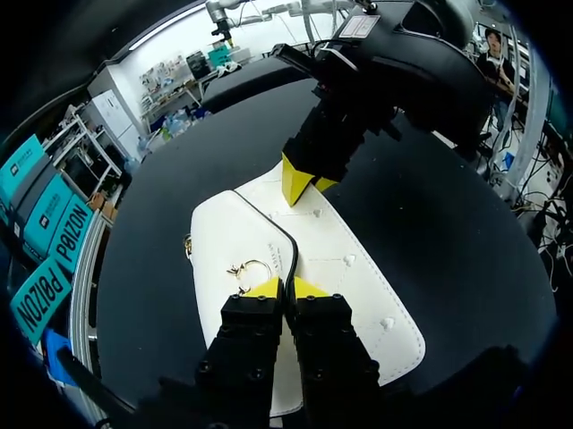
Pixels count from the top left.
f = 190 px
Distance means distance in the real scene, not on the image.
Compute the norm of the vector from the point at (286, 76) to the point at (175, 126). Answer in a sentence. The straight-line distance between the point at (286, 76) and the point at (175, 126) is 301.4 cm.
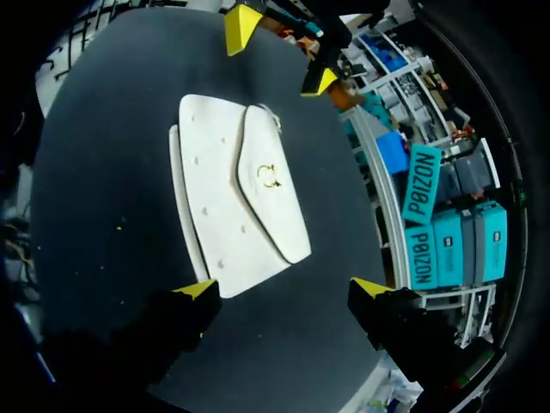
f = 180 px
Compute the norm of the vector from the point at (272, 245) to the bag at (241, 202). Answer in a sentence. The straight-line distance between the point at (272, 245) and the bag at (241, 202) is 5.2 cm.
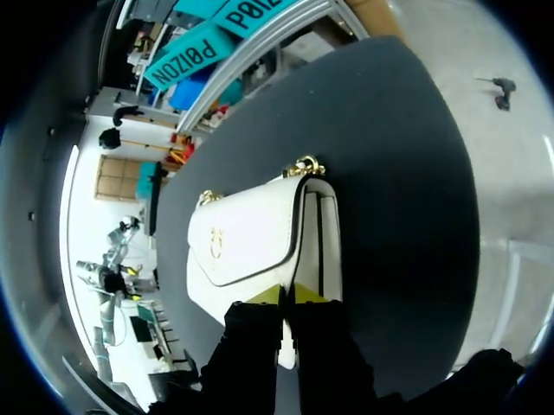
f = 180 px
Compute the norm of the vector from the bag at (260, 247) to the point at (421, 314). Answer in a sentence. The straight-line distance between the bag at (260, 247) and the point at (421, 314) is 12.7 cm.
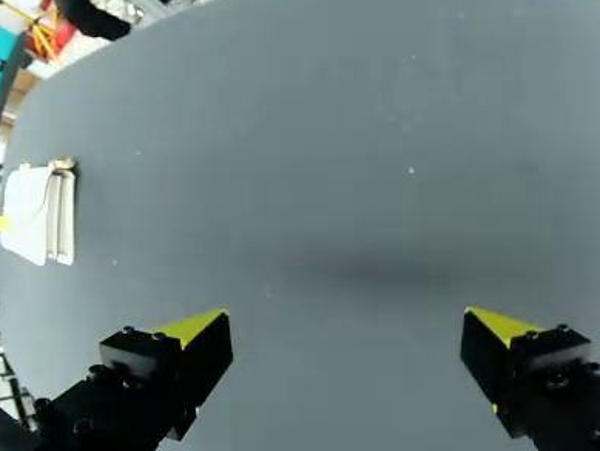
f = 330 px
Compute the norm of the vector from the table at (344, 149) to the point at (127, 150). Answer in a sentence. The straight-line distance between the table at (344, 149) and the point at (127, 150) is 27.3 cm.
